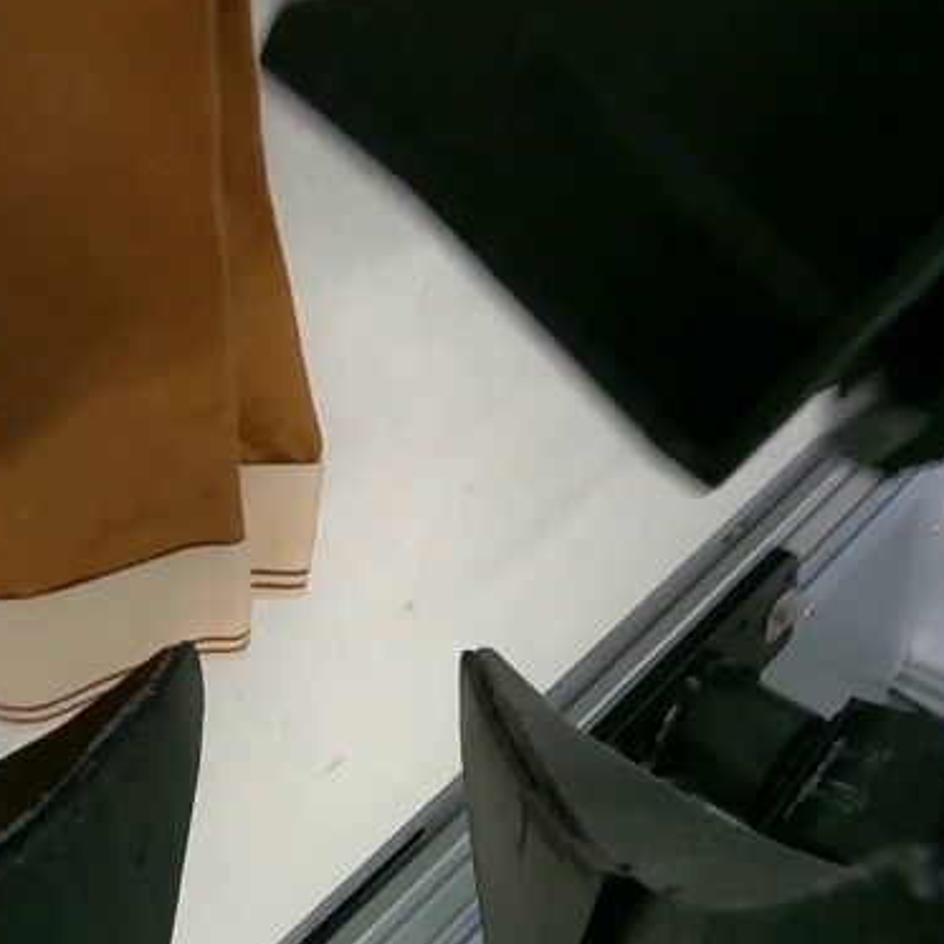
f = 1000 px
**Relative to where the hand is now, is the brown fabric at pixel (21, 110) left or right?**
left

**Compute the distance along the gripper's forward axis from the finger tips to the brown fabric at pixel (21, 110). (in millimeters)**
about 83mm

